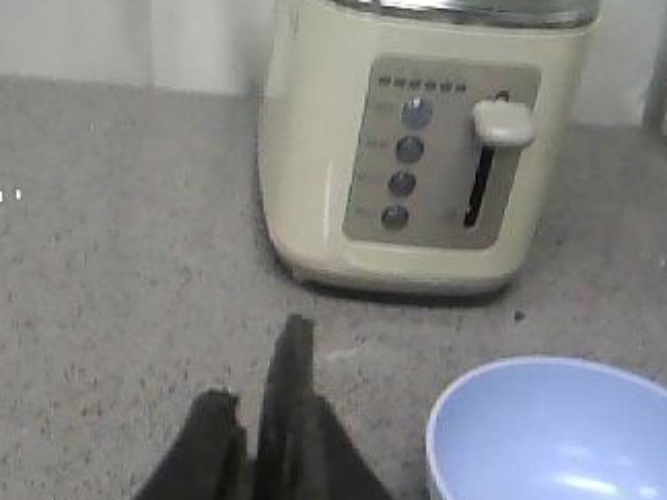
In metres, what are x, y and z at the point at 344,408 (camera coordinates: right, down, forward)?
(0.005, 0.076, 0.491)

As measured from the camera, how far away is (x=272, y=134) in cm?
58.9

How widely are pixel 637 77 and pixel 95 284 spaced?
17.66 inches

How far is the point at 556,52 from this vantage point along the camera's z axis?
482 mm

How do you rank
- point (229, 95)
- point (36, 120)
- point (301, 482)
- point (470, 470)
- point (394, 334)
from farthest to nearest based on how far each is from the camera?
1. point (229, 95)
2. point (36, 120)
3. point (394, 334)
4. point (470, 470)
5. point (301, 482)

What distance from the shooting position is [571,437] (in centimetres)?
45.7

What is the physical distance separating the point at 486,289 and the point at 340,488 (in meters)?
0.481

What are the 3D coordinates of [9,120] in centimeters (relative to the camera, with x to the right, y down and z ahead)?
(-22.3, -8.9, 68.6)

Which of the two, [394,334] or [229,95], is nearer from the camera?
[394,334]

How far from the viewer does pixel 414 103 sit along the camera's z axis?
0.489m

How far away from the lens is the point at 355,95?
489 mm

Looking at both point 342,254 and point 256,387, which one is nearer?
point 256,387

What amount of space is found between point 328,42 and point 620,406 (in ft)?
0.693

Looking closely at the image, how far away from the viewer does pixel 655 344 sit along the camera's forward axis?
1.871ft

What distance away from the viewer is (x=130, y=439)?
455 millimetres

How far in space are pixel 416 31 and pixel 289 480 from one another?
15.61 inches

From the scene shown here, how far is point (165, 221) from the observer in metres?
0.608

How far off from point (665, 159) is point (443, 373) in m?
0.331

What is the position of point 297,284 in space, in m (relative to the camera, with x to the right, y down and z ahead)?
(-0.020, 0.020, 0.570)

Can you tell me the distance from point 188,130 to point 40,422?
11.86 inches

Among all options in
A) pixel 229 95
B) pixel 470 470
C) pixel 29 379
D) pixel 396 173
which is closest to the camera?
pixel 470 470

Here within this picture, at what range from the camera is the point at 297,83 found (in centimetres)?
50.9

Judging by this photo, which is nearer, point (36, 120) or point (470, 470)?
point (470, 470)
